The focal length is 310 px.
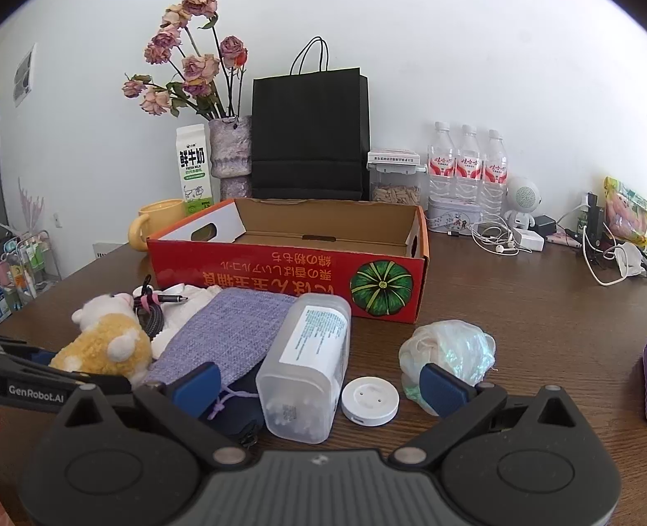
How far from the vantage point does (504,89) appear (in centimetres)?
53.3

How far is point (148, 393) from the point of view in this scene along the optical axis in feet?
0.239

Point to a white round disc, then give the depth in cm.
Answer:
(370, 402), 19.2 cm

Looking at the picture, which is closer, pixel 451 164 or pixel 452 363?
pixel 452 363

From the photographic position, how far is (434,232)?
0.575m

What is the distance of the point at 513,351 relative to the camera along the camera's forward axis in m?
0.243

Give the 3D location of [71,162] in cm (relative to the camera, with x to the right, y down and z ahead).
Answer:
(-114.8, -49.9, 100.5)

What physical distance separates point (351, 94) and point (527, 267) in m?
0.452

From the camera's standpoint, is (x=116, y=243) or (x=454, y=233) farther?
(x=116, y=243)

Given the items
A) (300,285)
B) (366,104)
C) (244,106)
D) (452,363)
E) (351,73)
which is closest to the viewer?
(452,363)

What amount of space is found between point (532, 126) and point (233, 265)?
2.299ft

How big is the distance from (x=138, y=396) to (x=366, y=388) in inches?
6.48

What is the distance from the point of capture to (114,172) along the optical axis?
3.090 feet

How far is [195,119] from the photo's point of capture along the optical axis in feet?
2.551

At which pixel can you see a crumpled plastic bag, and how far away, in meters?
(449, 358), 0.167 meters

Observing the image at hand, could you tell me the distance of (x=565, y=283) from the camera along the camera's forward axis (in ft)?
1.225

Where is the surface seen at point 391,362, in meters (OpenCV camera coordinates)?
(0.057, 0.082, 0.242)

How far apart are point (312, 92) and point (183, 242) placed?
0.439m

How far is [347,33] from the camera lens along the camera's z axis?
0.587m

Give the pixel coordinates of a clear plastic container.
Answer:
(306, 363)
